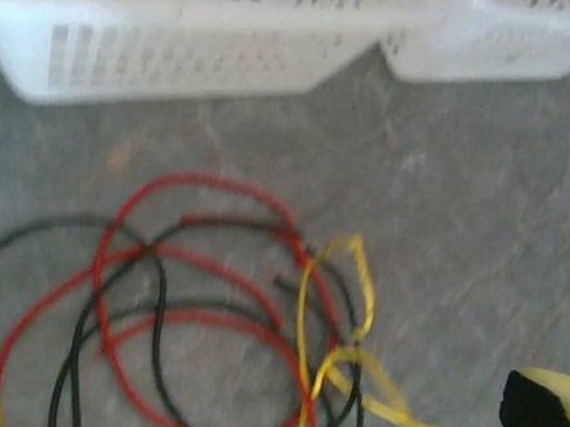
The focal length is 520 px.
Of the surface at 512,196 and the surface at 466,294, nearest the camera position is the surface at 466,294.
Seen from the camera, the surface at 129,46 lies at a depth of 22.6 cm.
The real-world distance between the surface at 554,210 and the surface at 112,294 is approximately 33.2 cm.
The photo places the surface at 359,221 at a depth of 32.8 cm.
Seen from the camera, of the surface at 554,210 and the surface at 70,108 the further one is the surface at 554,210.
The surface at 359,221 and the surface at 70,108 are 18.5 cm apart.
